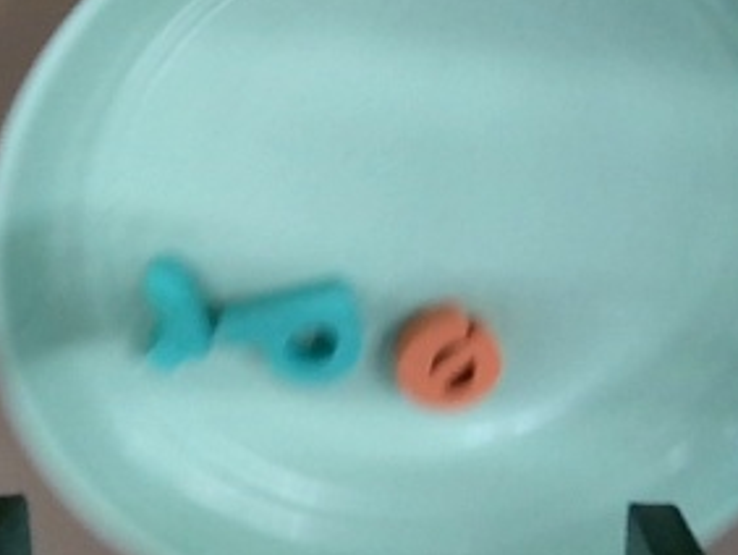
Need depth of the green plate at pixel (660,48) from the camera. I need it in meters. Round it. 0.21 meters
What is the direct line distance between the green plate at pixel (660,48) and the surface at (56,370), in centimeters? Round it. 15 centimeters
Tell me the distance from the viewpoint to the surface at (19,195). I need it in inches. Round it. 8 inches
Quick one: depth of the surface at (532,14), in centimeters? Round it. 21 centimeters
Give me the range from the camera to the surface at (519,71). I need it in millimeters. 215 millimeters
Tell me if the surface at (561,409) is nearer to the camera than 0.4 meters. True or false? true
